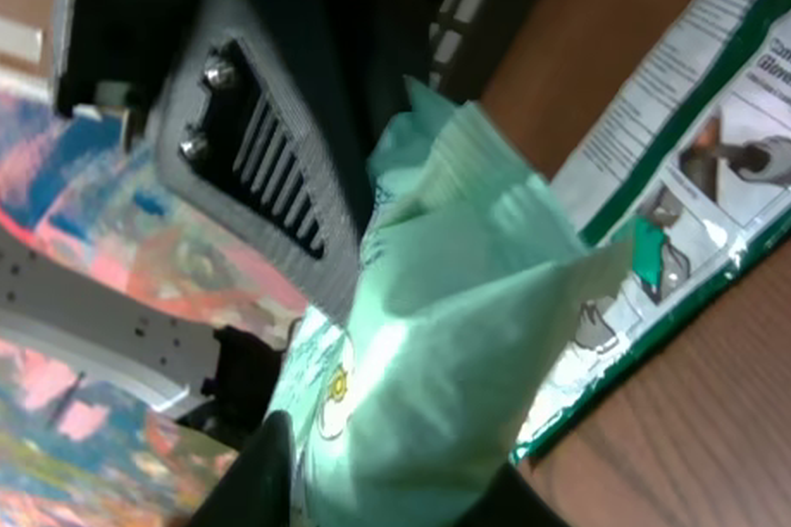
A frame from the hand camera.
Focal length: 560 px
Query: Sliding the long green-and-white package straight sideways in the image until it meets the pale green wipes pack, which direction would it travel: right or left?
1) left 2) right
Result: 1
Query: In a y-up frame laid over the photo, is the y component of the offset vector from the long green-and-white package toward the pale green wipes pack positive or negative?
1) positive 2) negative
Result: 2
Query: To swap the pale green wipes pack and the long green-and-white package, which way should someone at the camera slide the pale green wipes pack, left or right?
1) left 2) right
Result: 2
Query: Would the long green-and-white package lead if the long green-and-white package and the pale green wipes pack got reeled in toward the camera together?
1) yes 2) no
Result: 2
Query: Suppose a cable pulls the long green-and-white package and the pale green wipes pack toward the lens at the same speed. Does the pale green wipes pack arrive first?
1) yes 2) no
Result: 1
Query: If y coordinates were measured upward from the bottom edge of the photo, which of the long green-and-white package or the pale green wipes pack would have the larger y?
1) the long green-and-white package 2) the pale green wipes pack
Result: 1
